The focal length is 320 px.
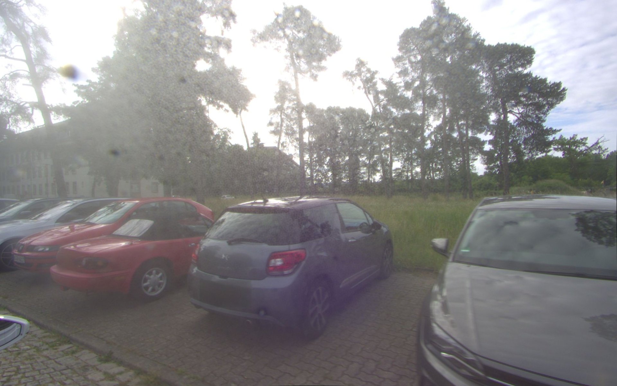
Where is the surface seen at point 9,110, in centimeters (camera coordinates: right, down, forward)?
(-2223, -629, 2345)

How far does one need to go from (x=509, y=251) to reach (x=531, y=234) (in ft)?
2.75

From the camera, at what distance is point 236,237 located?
131 inches

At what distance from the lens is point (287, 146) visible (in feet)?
197

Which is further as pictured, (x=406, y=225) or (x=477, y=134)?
(x=477, y=134)

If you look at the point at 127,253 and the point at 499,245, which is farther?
the point at 127,253

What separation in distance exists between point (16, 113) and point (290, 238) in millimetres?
30842

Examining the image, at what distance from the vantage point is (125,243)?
4536mm

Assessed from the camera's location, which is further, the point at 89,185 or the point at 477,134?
the point at 89,185

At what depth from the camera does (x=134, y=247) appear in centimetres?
447

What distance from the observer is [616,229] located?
3.44 meters

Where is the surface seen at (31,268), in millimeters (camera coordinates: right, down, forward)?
(-4914, 1178, 5581)

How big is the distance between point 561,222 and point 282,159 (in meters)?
57.0

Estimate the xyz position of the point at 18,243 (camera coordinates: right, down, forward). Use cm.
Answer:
(-557, 82, 606)

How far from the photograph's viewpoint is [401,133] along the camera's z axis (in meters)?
54.9

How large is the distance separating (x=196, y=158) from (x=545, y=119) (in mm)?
40725

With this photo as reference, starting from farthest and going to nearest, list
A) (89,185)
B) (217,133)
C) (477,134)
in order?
1. (89,185)
2. (477,134)
3. (217,133)

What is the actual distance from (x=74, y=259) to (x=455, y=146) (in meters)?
54.5

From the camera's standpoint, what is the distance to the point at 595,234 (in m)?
3.00

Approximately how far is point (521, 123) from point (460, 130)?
8147mm

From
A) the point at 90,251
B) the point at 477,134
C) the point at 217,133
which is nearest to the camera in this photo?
the point at 90,251

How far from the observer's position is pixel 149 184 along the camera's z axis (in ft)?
217

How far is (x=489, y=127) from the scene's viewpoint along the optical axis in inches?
1669
